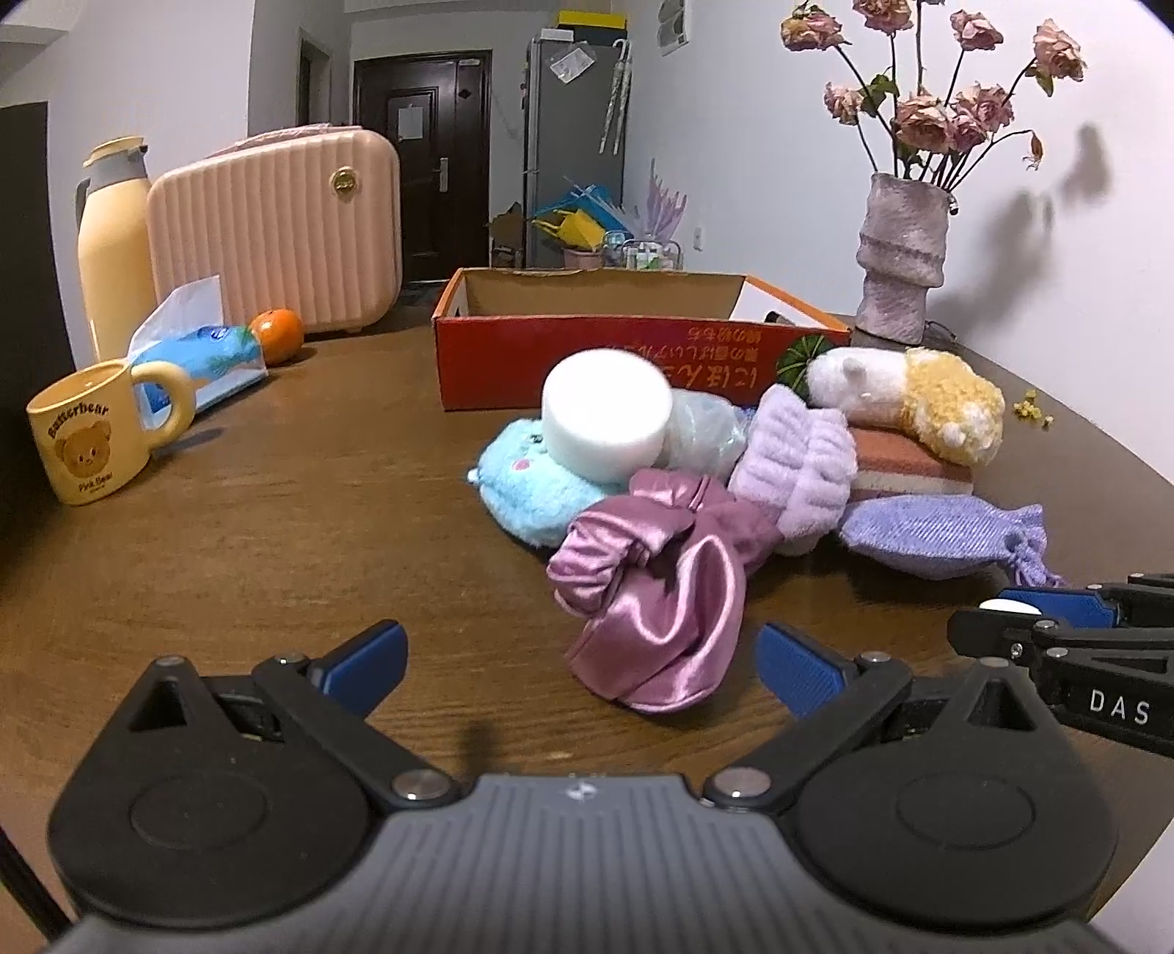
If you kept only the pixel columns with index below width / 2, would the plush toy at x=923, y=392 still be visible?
no
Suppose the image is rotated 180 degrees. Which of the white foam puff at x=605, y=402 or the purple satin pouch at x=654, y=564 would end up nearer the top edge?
the purple satin pouch
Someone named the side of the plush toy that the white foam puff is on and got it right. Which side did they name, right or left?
left
